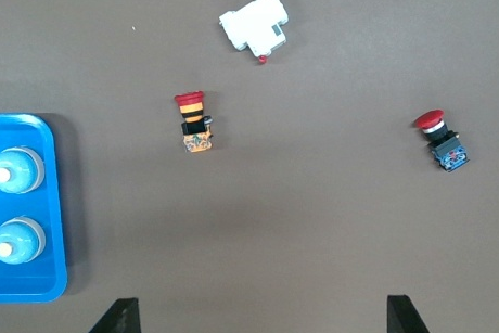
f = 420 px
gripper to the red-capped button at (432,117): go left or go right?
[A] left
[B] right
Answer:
B
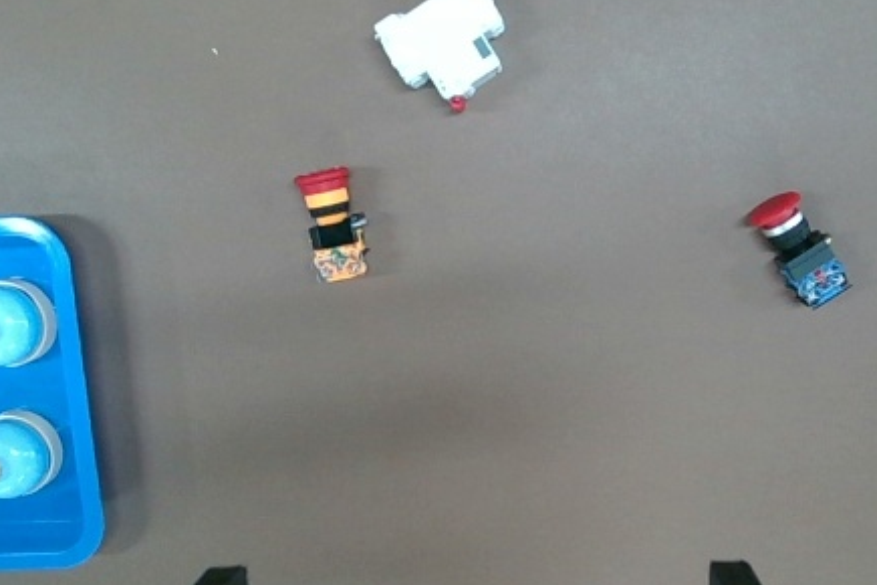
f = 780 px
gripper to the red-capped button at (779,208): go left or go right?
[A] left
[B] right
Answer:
B
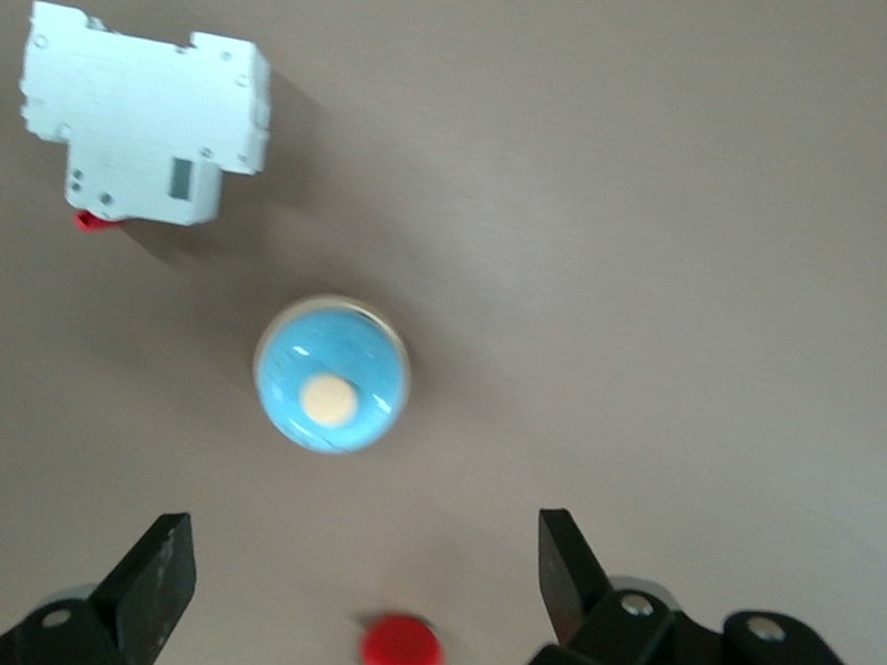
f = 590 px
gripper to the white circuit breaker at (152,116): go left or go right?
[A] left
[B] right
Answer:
A
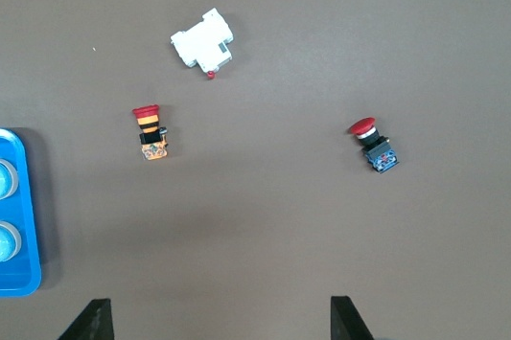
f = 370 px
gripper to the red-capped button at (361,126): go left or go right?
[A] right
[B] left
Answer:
A
